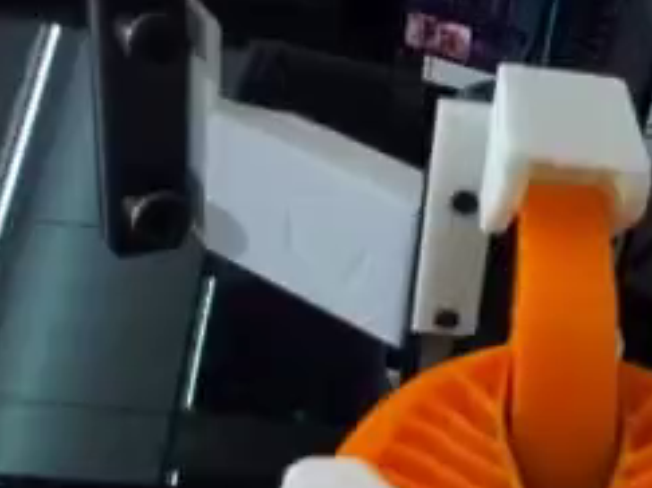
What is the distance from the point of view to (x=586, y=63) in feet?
3.649

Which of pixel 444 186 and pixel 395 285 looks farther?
pixel 395 285

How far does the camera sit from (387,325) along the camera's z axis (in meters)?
0.322

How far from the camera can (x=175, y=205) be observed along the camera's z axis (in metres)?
0.359

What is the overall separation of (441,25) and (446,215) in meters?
1.018

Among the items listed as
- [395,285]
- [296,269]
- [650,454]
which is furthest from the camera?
[296,269]

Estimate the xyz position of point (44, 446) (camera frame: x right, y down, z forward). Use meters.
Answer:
(-0.747, 0.558, 2.870)

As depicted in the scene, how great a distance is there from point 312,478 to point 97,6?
227mm

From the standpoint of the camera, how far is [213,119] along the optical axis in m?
0.344

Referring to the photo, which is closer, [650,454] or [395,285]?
[650,454]

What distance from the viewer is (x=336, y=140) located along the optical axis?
33.8cm

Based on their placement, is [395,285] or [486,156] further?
[395,285]

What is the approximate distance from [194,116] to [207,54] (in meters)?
0.021

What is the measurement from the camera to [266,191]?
338mm

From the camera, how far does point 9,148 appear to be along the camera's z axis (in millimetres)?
3303

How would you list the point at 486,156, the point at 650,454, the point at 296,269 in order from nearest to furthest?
the point at 650,454 < the point at 486,156 < the point at 296,269

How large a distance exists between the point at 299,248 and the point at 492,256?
0.259ft

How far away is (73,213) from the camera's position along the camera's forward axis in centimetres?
324.0

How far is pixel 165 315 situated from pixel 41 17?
108.9 centimetres

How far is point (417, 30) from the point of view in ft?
4.184

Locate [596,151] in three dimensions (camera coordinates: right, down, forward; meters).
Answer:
(0.057, -0.020, 0.205)

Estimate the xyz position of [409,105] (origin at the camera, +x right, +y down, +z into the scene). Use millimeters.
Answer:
(30, -50, 360)

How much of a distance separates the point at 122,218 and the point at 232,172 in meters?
0.044
